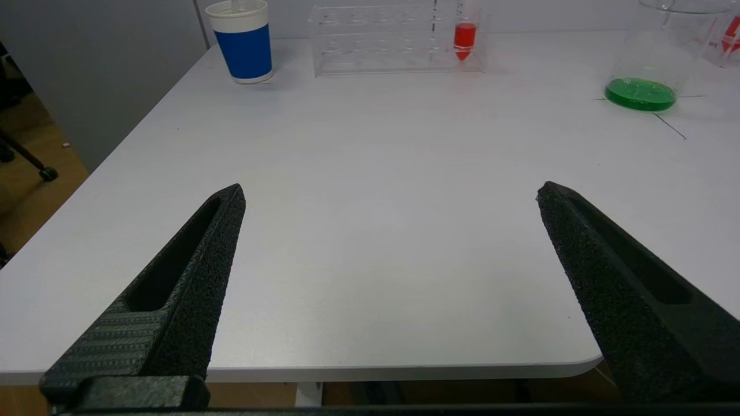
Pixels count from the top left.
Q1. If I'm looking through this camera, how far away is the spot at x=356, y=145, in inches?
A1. Approximately 15.6in.

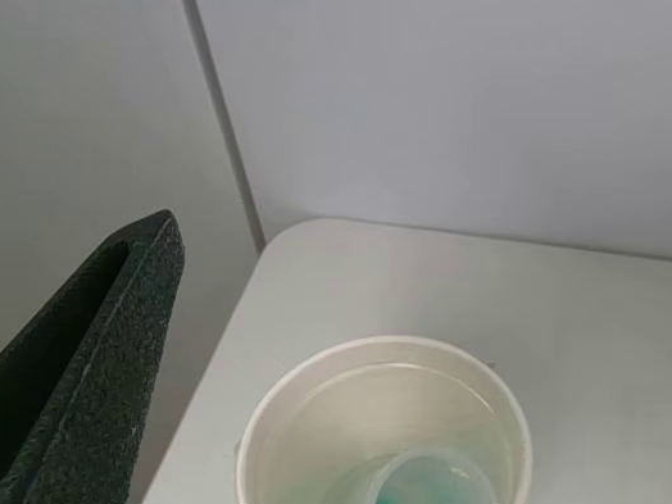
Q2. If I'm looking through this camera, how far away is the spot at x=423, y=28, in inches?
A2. Approximately 12.7in.

